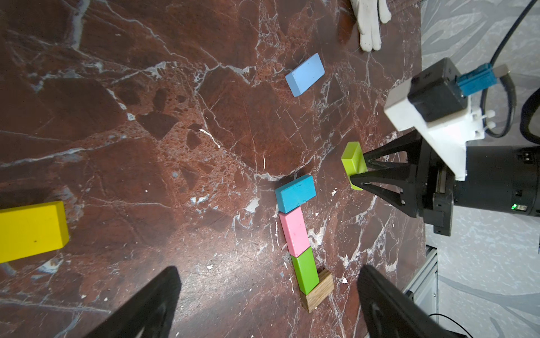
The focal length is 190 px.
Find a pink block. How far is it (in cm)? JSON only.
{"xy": [294, 234], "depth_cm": 25.7}
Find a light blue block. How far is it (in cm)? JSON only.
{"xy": [305, 74], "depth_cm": 25.7}
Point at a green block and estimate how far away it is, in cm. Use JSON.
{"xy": [305, 270], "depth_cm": 27.1}
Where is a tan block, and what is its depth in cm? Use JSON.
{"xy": [318, 291], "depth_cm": 28.8}
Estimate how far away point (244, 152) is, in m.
0.226
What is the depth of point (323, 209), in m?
0.310
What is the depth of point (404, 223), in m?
0.488
